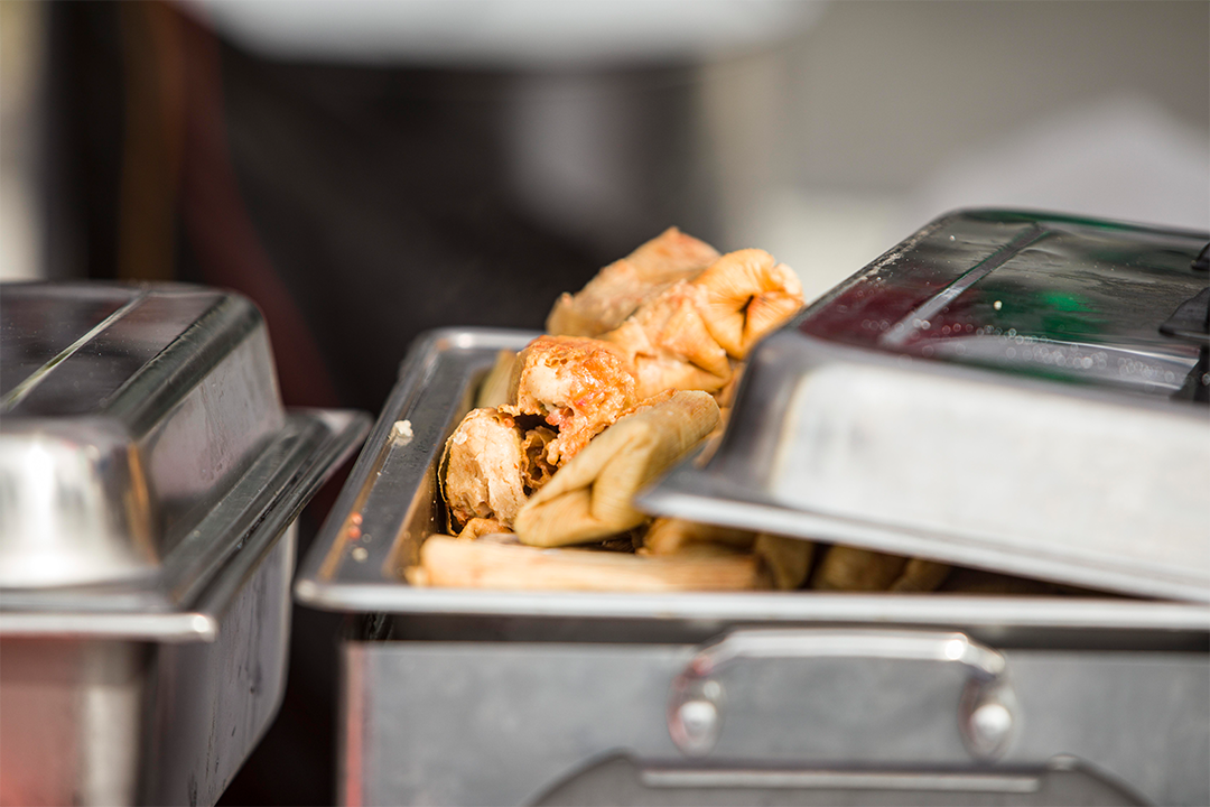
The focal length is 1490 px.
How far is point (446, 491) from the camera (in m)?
0.562
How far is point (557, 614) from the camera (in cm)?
43.6
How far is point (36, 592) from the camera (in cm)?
46.6
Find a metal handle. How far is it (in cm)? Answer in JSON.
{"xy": [830, 642], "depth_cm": 43.9}
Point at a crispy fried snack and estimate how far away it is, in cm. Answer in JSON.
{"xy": [615, 472], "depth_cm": 50.2}
